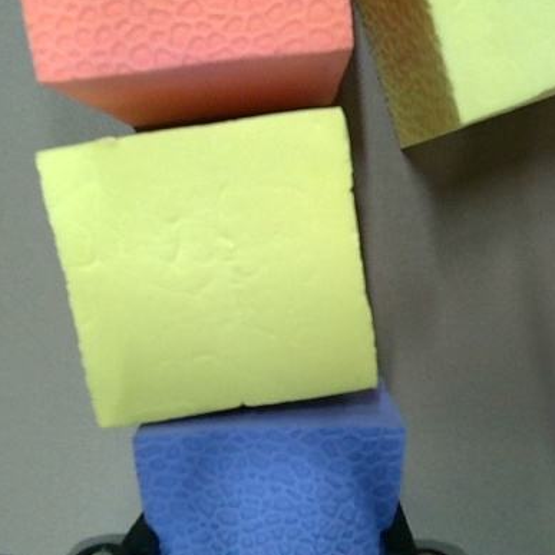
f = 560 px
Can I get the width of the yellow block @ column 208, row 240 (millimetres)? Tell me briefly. The yellow block @ column 208, row 240 measures 61 millimetres across.
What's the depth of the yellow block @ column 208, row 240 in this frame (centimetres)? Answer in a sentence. The distance between the lens and the yellow block @ column 208, row 240 is 11.3 centimetres.
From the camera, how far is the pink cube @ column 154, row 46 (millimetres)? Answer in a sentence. From where the picture was taken, the pink cube @ column 154, row 46 is about 99 millimetres away.
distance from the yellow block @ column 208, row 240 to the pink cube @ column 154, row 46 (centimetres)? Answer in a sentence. The real-world distance between the yellow block @ column 208, row 240 and the pink cube @ column 154, row 46 is approximately 3.7 centimetres.
